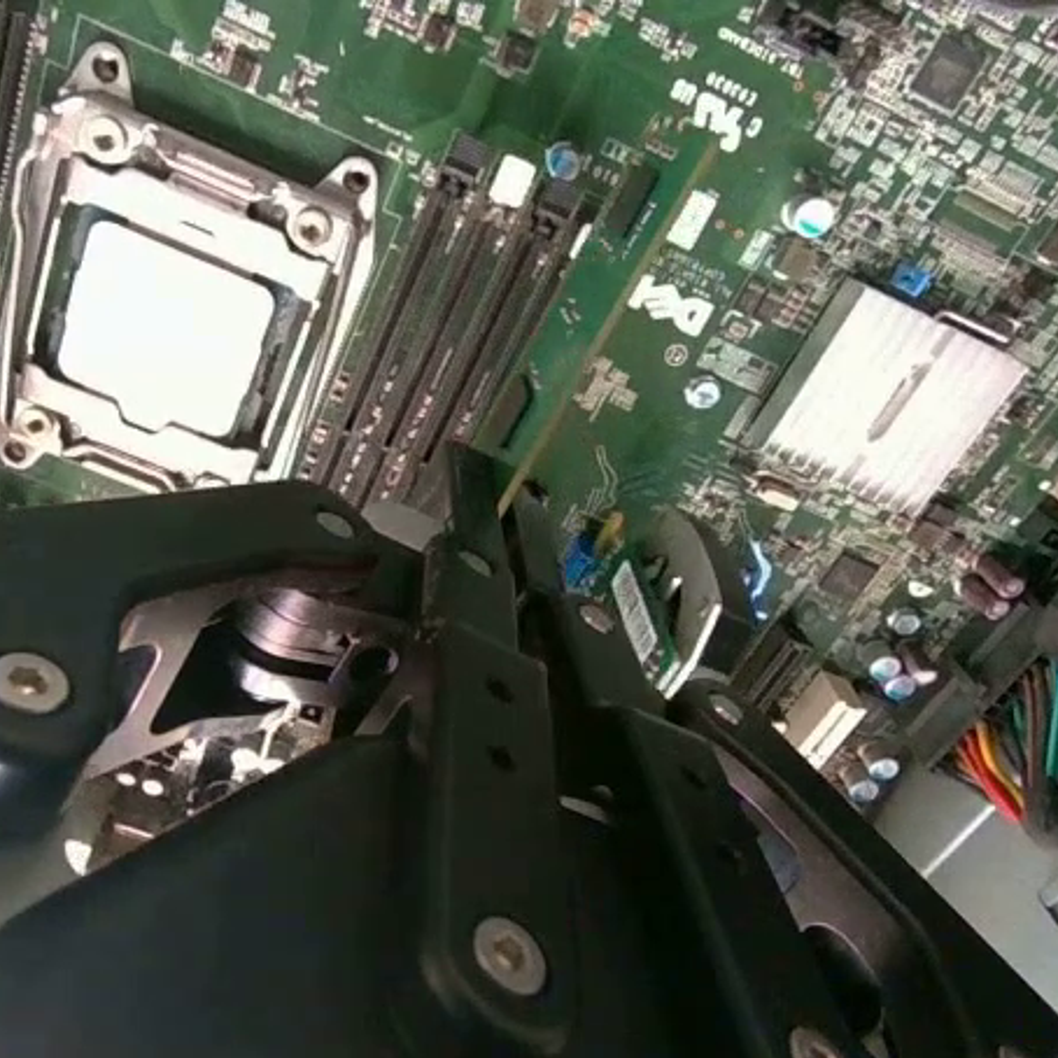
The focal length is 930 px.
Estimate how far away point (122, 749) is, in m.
0.095
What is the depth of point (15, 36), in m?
0.185
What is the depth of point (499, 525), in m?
0.147
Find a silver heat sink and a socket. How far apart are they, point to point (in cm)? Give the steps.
Silver heat sink: at (872, 385), depth ≈ 20.6 cm
Socket: at (173, 327), depth ≈ 21.0 cm
Difference across the image ≈ 15.8 cm
Depth difference = 21.0 − 20.6 = 0.4 cm
Distance = √(difference across the image² + depth difference²) = √(15.8² + 0.4²) = 15.8 cm
